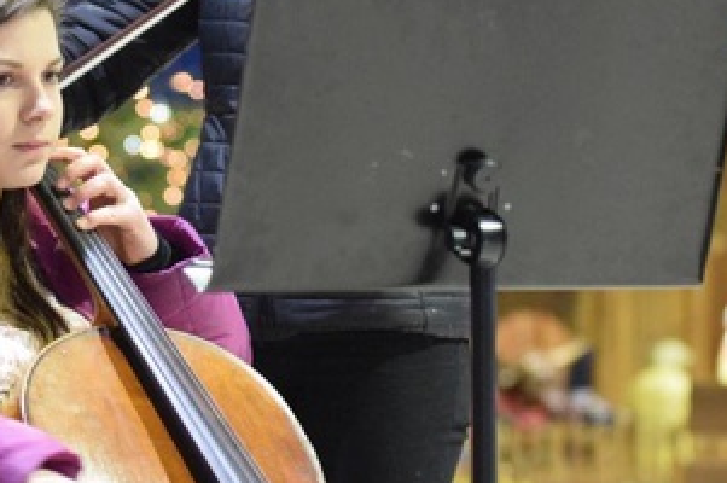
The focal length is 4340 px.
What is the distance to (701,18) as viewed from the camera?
3.63m

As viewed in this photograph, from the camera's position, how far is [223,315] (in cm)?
434

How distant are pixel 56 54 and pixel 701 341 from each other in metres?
17.8

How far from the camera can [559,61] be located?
3.60 metres

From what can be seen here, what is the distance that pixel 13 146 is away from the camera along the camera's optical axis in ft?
12.8

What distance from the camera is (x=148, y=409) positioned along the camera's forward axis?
3.88 m

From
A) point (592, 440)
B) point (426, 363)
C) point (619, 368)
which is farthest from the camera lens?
point (619, 368)

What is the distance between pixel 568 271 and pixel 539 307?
61.0 feet

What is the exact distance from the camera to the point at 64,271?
4188 millimetres

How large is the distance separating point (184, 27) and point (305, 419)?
1.67ft

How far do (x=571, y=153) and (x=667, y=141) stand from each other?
0.09 meters

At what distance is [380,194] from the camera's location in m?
3.58

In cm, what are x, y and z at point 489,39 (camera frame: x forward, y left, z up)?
(354, -10, 16)

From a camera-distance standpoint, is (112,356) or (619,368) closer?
(112,356)

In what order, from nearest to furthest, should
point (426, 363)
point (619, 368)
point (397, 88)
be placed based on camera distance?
point (397, 88)
point (426, 363)
point (619, 368)

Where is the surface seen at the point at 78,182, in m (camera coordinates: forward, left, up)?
(4.15, 0.27, 0.06)

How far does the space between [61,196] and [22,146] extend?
0.85ft

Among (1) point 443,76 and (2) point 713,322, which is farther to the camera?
(2) point 713,322

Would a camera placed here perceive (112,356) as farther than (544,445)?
No

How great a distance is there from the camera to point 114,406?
384 centimetres

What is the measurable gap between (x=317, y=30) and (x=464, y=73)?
165 millimetres

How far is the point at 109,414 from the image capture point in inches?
151

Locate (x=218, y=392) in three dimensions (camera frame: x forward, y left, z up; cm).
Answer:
(405, 14, -14)
